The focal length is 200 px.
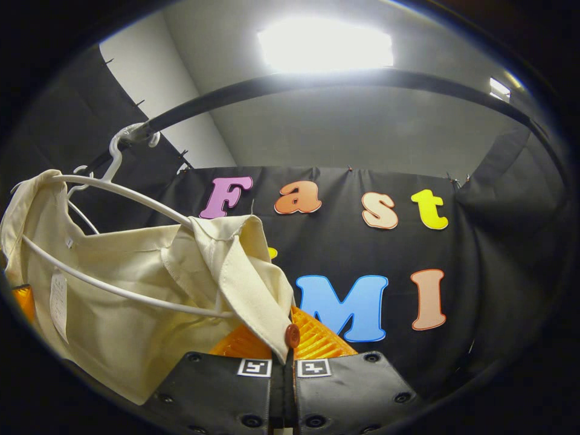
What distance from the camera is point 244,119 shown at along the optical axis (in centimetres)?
175.4

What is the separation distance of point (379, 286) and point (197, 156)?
1882mm

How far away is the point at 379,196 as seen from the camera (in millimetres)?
862

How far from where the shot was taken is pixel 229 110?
5.416ft

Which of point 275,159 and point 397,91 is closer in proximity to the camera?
point 397,91

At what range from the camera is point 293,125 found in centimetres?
174.4

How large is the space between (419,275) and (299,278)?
1.540 ft

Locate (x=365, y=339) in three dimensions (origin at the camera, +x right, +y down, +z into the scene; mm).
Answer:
(259, 462, 500)

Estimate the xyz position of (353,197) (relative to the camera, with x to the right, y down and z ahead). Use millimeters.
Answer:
(299, -108, 874)

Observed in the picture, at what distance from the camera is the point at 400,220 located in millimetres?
761

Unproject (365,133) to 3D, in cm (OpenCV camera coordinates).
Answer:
(74.7, -93.8, 165.9)

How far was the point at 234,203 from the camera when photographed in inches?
36.56

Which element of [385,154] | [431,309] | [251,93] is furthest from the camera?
[385,154]

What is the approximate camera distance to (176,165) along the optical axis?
109.4 centimetres

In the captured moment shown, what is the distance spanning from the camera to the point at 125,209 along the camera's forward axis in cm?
73.9

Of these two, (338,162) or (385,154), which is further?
(338,162)

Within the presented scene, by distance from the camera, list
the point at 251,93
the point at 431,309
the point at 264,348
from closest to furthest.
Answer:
the point at 264,348, the point at 251,93, the point at 431,309

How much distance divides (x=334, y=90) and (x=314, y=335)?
1.819 metres

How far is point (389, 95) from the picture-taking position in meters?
1.198

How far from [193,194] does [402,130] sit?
190.2 cm

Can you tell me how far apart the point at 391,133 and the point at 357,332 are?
6.201ft

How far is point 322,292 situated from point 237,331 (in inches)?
23.71

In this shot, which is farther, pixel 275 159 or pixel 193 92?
pixel 275 159
